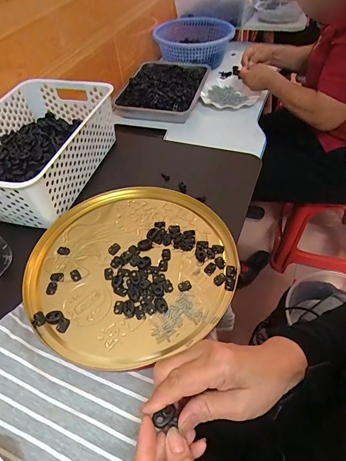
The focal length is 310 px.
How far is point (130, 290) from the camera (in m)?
0.452
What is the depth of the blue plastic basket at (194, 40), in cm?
113.5
